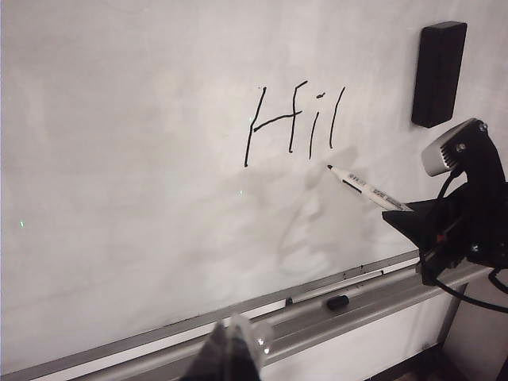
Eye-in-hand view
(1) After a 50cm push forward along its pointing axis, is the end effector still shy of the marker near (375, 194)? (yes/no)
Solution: No
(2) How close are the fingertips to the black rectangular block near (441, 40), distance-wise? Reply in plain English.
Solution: 40.4cm from the fingertips.
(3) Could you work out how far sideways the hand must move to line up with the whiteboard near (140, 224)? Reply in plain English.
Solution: Close to 11.1cm left.
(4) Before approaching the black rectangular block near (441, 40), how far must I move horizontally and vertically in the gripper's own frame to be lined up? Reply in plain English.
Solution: The gripper should go 21.7cm right and 14.2cm up.
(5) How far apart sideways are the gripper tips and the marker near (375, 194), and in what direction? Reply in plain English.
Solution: Close to 14.8cm right.
